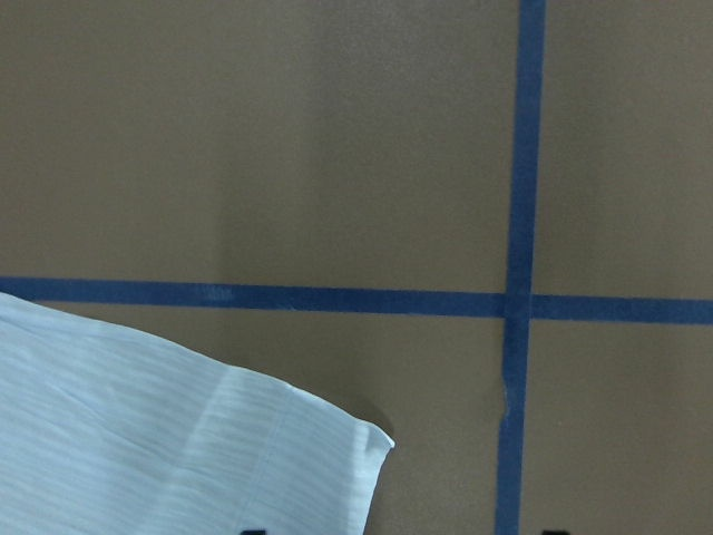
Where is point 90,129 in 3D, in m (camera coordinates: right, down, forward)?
(-0.110, -0.056, 0.212)

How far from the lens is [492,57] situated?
202 mm

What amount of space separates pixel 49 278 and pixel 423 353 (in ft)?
0.53

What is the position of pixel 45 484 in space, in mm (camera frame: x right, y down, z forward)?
(-135, 94, 221)

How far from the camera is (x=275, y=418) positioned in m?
0.21

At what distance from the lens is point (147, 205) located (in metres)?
0.21

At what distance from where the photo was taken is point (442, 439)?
0.695 ft

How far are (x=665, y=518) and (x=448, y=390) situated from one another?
103 millimetres

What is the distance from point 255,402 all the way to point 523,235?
5.06 inches

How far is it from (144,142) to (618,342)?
209 millimetres

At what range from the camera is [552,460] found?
210mm

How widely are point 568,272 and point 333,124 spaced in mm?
111

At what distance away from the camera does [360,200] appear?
0.683ft

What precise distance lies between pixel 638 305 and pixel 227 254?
0.547 feet

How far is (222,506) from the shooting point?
0.22 m

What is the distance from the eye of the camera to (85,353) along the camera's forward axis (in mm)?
217

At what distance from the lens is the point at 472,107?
0.20 meters

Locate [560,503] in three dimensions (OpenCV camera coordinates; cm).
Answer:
(8.3, 9.7, 21.1)
